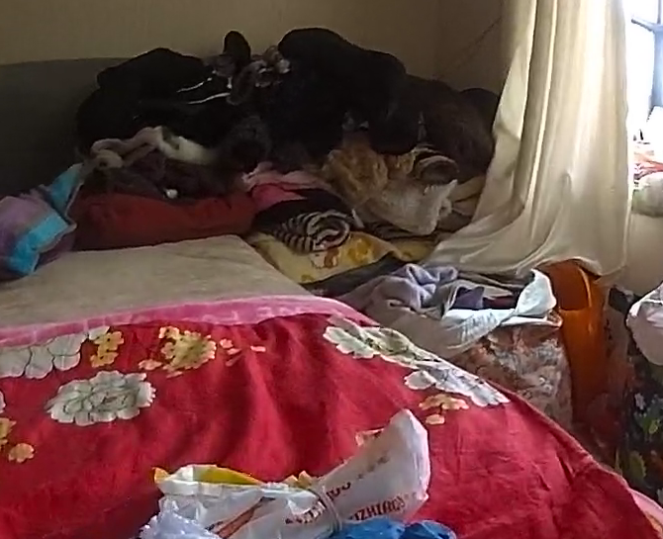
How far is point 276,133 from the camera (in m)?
1.787

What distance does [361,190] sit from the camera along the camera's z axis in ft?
5.916

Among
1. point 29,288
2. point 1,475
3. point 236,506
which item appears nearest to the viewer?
point 236,506

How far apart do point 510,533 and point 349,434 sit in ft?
0.521

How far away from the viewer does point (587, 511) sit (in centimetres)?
34.6

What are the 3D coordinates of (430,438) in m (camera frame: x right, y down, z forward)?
(0.079, 0.132, 0.462)

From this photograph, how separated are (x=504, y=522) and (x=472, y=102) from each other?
2.001 metres

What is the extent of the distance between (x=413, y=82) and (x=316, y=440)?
166.1cm

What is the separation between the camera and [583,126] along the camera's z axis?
5.605ft

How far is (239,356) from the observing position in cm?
64.8

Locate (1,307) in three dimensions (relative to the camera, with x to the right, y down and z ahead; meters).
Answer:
(-0.585, 0.043, 0.965)

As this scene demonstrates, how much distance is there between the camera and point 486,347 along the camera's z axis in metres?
1.407

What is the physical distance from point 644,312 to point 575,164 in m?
0.754

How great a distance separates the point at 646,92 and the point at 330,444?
96.74 inches

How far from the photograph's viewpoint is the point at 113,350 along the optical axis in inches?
24.34

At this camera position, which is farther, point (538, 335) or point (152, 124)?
point (152, 124)

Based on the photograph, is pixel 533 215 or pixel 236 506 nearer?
pixel 236 506

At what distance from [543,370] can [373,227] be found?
689 mm

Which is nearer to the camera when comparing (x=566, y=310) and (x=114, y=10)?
(x=566, y=310)

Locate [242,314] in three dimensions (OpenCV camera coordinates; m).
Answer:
(-0.130, 0.064, 0.886)

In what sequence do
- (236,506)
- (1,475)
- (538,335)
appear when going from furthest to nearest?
(538,335), (1,475), (236,506)

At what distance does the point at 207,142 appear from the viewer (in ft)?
5.881

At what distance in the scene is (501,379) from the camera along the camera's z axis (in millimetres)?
1409
